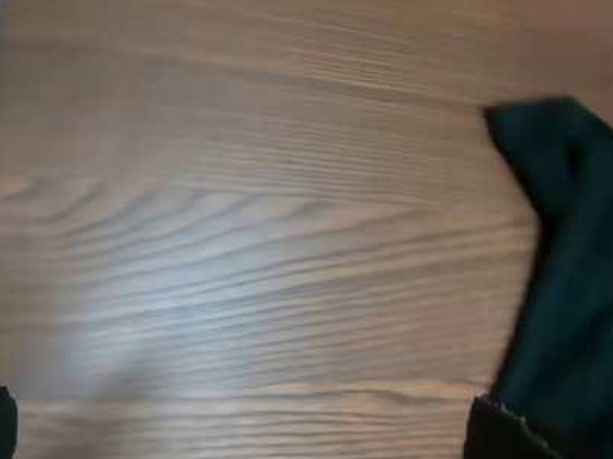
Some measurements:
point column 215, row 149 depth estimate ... 319 mm
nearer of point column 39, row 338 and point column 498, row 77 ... Point column 39, row 338
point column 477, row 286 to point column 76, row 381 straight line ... 284 mm
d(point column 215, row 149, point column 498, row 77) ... 266 mm
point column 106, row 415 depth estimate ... 256 mm
